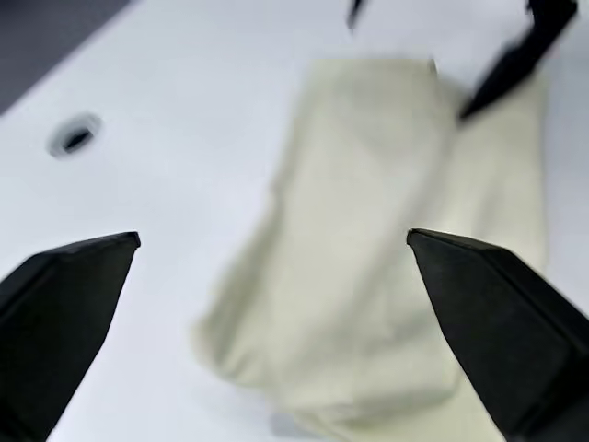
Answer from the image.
Going by depth from the camera, is the surface at (491, 389) the nearer one relative to the surface at (123, 272)? Answer in JSON.
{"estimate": true}
How far from the camera would you say the surface at (491, 255) is, in cm? Answer in JSON.
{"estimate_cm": 6.5}
Camera-to-surface at (433, 254) range, in cm? Answer in JSON.
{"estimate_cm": 8.7}
What's the z-distance of the surface at (505, 253) from the camera, in cm? Answer in JSON.
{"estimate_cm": 6.7}
Where along the depth axis is the surface at (451, 344), counting from the camera, in cm? Answer in JSON.
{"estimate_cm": 7.8}
Is the separation between the surface at (484, 342) and the camera under 10 cm? Answer in JSON.
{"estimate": true}
What's the straight distance from the surface at (491, 389) over to the surface at (433, 254), in cm? Answer in JSON.
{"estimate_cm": 3.7}
How far apart are the surface at (505, 253) and the surface at (484, 342) in real space, point to point, in cm? Answer in JSON.
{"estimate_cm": 2.2}
